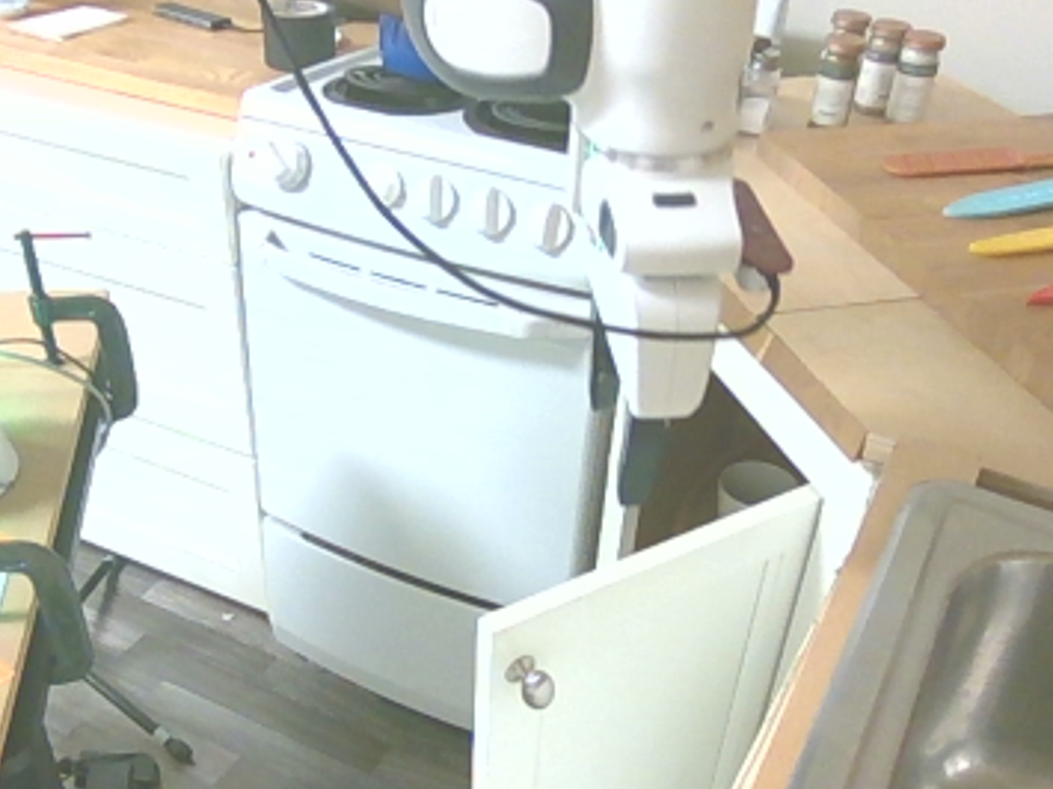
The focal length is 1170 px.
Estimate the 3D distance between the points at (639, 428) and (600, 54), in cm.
20.9
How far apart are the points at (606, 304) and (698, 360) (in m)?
0.103
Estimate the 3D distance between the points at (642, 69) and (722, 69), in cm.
3.9
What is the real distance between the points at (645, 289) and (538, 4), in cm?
14.3
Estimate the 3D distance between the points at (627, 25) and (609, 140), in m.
0.058
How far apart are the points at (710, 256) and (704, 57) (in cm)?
9.2
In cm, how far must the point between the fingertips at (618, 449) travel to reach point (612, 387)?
4.5
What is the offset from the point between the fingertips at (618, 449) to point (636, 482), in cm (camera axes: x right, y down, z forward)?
0.6, 2.3, -4.6
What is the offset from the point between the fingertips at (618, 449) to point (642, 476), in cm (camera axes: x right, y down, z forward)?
0.9, 1.9, -5.0
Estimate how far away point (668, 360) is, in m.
0.597
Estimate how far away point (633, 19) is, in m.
0.544
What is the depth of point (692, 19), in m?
0.538
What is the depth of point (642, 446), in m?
0.689
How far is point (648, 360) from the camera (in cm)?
59.6
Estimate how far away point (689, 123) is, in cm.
57.5
